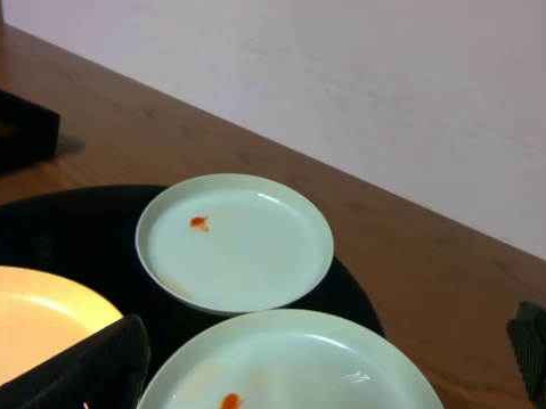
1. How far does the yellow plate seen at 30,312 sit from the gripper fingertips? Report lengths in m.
0.251 m
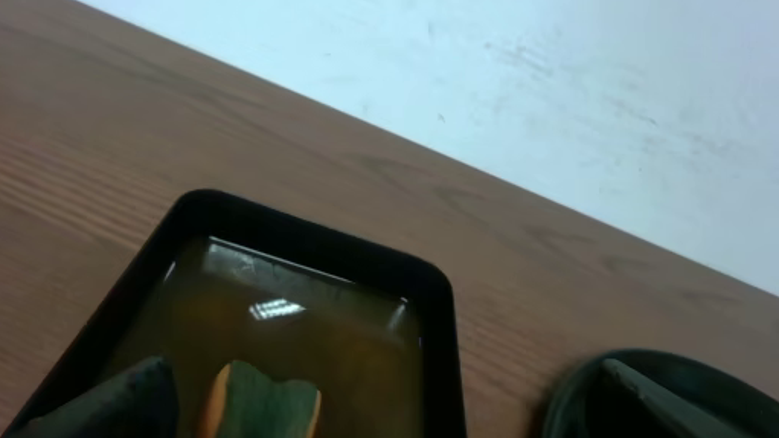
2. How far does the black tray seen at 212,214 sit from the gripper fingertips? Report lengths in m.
0.261 m
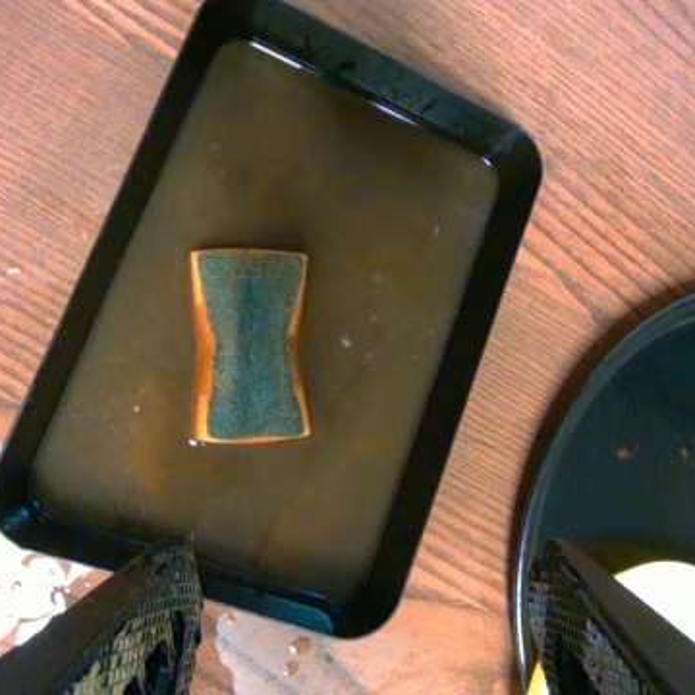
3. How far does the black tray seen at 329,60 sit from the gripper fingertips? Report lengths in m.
0.295 m
